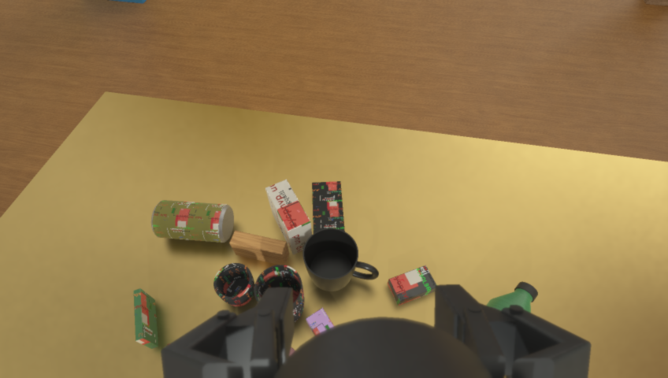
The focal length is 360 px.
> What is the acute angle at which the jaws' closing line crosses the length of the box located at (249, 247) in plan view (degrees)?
approx. 14 degrees
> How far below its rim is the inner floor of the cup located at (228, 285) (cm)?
approx. 5 cm
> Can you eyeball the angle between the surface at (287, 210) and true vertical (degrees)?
approx. 90 degrees
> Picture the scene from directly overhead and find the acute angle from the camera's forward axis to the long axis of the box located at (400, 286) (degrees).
approx. 70 degrees
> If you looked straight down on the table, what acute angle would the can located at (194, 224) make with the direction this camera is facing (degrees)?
approx. 85 degrees
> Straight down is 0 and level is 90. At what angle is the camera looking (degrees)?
approx. 35 degrees
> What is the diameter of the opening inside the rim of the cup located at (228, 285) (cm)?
approx. 5 cm
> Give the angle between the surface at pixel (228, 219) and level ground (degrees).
approx. 90 degrees
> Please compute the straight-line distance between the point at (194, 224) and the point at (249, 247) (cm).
approx. 10 cm
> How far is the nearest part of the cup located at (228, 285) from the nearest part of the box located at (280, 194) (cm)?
approx. 8 cm
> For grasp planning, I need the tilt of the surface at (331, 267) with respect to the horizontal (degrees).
approx. 0 degrees
